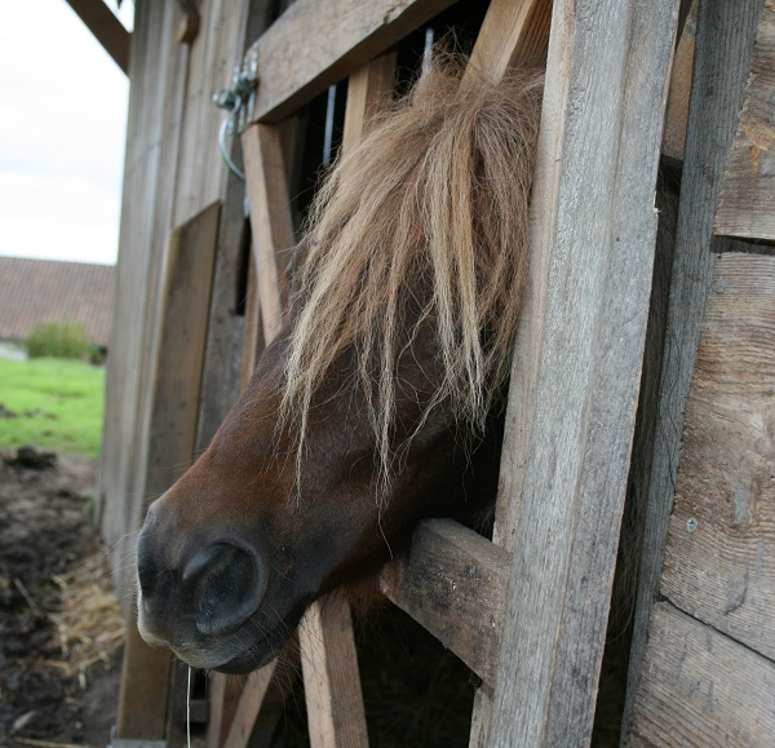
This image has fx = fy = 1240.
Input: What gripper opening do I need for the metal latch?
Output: 0.07 m.
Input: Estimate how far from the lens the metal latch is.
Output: 2.11 m.
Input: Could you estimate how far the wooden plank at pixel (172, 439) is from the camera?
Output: 2.19 m.
